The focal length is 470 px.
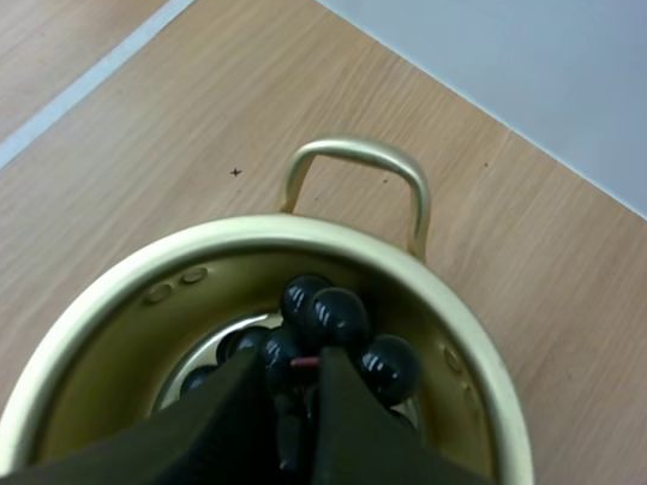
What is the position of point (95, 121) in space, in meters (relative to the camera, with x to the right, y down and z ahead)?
(-0.126, -0.067, 0.261)

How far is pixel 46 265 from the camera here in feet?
0.78

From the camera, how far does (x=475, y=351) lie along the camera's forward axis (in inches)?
5.69

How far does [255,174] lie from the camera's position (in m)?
0.25

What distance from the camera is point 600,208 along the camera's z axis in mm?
237

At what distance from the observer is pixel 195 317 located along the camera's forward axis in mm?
190

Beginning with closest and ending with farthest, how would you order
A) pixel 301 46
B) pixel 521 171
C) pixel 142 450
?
pixel 142 450
pixel 521 171
pixel 301 46

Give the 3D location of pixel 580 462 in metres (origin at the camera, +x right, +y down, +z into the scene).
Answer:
(0.115, 0.099, 0.201)

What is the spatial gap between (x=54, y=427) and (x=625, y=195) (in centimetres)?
27.3

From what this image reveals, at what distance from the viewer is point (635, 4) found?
263 millimetres

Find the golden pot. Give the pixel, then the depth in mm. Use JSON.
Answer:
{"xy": [468, 371], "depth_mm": 147}

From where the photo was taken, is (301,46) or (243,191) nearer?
(243,191)

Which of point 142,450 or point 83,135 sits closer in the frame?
point 142,450

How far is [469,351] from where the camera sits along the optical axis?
0.477 ft

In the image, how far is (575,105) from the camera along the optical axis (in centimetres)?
25.1

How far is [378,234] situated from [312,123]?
74mm

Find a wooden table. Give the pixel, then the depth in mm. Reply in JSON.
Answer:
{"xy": [534, 274], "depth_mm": 228}

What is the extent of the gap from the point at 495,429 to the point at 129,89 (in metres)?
0.25
